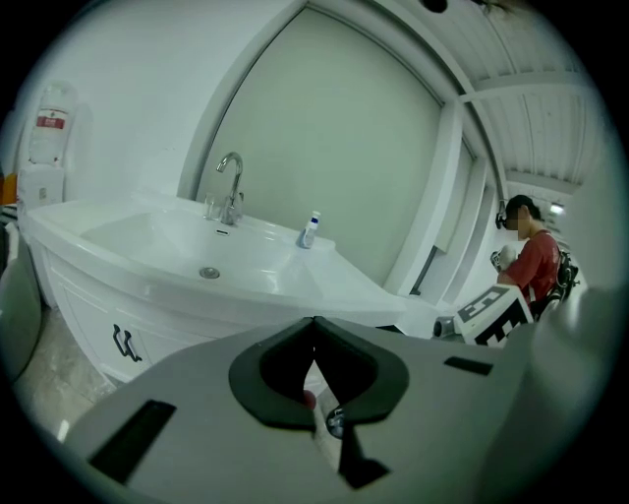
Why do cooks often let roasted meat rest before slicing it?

Resting helps the meat hold on to more of its juices when it is cut.

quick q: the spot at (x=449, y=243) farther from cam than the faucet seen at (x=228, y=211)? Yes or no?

yes

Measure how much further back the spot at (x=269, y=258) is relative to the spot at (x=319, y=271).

10.1 centimeters

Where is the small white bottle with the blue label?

It is standing on the edge of the white sink, to the right of the tap.

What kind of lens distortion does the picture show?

Strong fisheye curving with dark corners

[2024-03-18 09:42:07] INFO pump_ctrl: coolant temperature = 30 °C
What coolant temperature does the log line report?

30 °C

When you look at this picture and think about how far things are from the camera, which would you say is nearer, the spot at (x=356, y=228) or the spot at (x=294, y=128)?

the spot at (x=294, y=128)

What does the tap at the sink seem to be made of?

It seems to be made of shiny, chrome-like metal.

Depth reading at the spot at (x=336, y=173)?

81.4 centimeters

